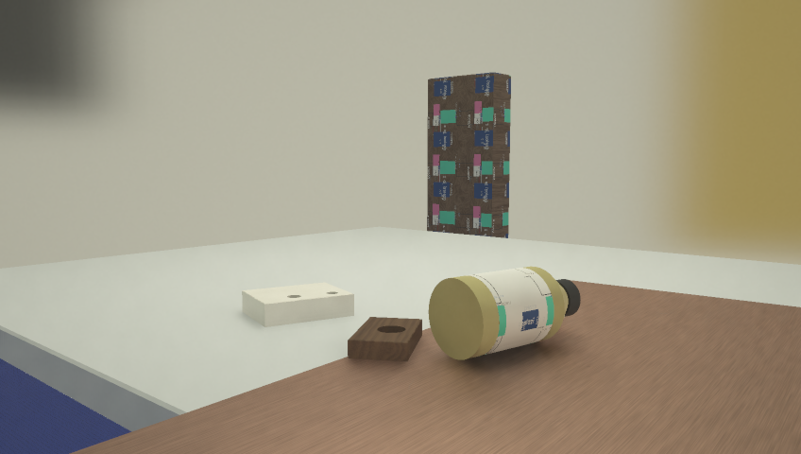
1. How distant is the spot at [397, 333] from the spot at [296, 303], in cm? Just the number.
12.2
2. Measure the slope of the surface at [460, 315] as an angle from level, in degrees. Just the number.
90
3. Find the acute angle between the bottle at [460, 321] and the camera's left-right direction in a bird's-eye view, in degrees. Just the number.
37
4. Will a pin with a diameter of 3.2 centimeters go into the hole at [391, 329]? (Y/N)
N
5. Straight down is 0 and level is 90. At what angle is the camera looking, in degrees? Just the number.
84
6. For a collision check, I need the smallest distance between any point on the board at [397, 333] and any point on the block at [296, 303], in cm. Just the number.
6.1
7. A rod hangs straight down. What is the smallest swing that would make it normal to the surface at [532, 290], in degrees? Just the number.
53
